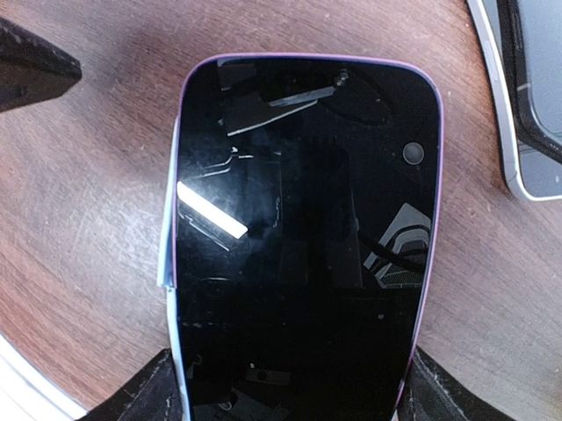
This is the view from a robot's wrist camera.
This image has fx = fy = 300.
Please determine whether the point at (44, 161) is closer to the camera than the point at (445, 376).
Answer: no
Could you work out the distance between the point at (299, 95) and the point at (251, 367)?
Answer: 9 centimetres
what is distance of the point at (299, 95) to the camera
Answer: 8 centimetres
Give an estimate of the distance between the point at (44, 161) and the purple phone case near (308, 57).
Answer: 11 centimetres
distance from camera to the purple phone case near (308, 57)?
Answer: 8 centimetres
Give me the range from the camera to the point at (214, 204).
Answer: 9 centimetres
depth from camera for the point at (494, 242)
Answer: 10 centimetres
